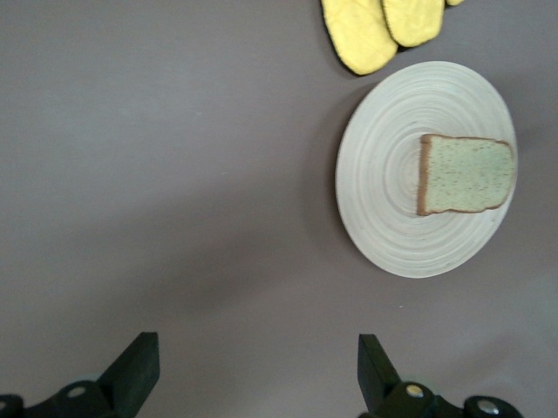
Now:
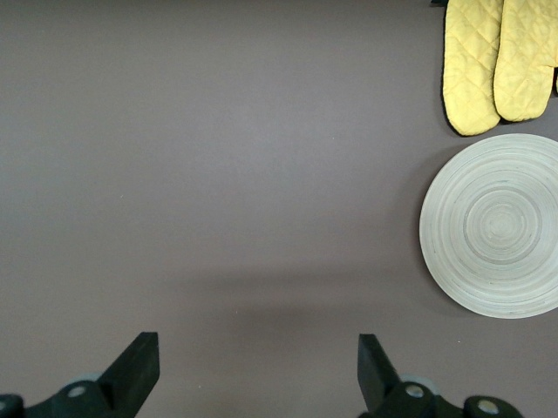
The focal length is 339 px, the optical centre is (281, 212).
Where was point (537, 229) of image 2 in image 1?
[453, 167]
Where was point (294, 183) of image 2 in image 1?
[163, 189]
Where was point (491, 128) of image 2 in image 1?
[390, 60]
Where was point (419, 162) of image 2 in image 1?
[318, 120]
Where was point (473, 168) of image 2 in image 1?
[381, 115]
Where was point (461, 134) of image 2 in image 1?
[359, 74]
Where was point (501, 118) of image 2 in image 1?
[399, 46]
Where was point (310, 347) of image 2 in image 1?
[248, 378]
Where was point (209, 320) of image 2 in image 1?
hidden
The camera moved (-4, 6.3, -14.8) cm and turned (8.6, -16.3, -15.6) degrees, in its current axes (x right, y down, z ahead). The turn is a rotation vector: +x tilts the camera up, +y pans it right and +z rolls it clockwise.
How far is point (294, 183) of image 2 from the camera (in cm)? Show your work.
Match in image 1: (163, 189)
Lens distortion: small
Without the rotation = (163, 189) rotated by (-8.6, 16.3, 15.6) degrees = (266, 223)
Parallax in y = 223 - 183 = 40 px
Pixels from centre = 223 - 212 = 11 px
Depth = (focal length * move down - pixels from centre * move ahead) / parallax = (339 * 6.3 - 11 * (-14.8)) / 40 = (2135.7 - (-162.8)) / 40 = 2298.5 / 40 = 57.5 cm
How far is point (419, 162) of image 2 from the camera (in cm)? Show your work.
Match in image 1: (318, 120)
Lens distortion: small
Without the rotation = (318, 120) rotated by (-8.6, 16.3, 15.6) degrees = (437, 195)
Parallax in y = 195 - 162 = 33 px
Pixels from centre = 195 - 212 = -17 px
Depth = (focal length * move down - pixels from centre * move ahead) / parallax = (339 * 6.3 - (-17) * (-14.8)) / 33 = (2135.7 - 251.6) / 33 = 1884.1 / 33 = 57.1 cm
